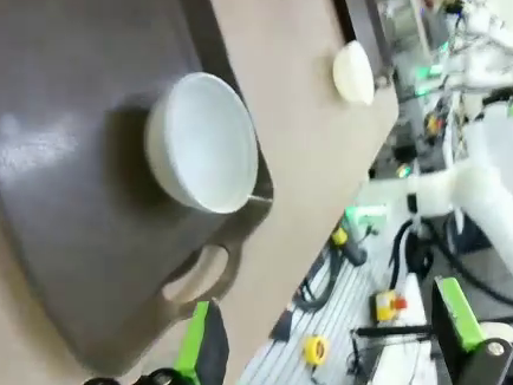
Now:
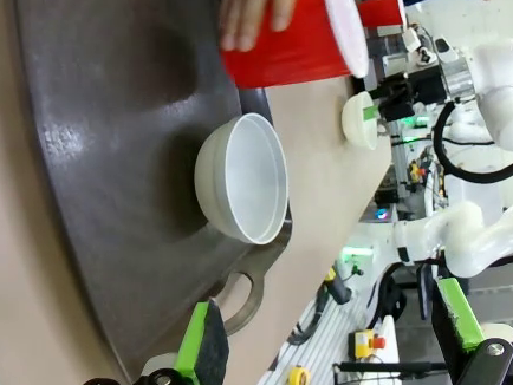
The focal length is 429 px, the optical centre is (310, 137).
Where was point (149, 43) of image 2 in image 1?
[85, 18]
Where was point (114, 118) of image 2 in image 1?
[49, 100]
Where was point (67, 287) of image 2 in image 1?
[13, 276]
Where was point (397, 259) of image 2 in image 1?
[409, 218]
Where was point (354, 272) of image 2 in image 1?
[368, 232]
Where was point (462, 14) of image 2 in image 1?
out of view
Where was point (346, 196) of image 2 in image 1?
[346, 155]
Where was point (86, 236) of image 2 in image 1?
[29, 223]
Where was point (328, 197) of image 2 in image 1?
[322, 158]
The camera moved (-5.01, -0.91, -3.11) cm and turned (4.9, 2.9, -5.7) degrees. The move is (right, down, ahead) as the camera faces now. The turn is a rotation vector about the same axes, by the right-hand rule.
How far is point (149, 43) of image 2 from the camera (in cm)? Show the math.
Same point in image 1: (85, 18)
Lens distortion: too large to triangulate
Depth by eye ≈ 31.8 cm
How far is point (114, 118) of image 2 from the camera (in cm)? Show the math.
Same point in image 1: (49, 100)
Lens distortion: too large to triangulate
Depth by eye ≈ 27.6 cm
